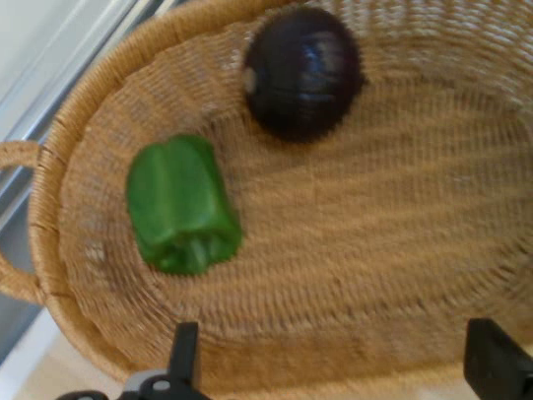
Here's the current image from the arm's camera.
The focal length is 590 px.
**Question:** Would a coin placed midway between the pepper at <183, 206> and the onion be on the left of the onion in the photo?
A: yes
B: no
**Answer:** A

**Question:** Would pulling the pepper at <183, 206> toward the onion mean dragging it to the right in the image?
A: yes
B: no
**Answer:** A

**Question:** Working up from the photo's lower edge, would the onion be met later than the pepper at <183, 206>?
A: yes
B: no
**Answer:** A

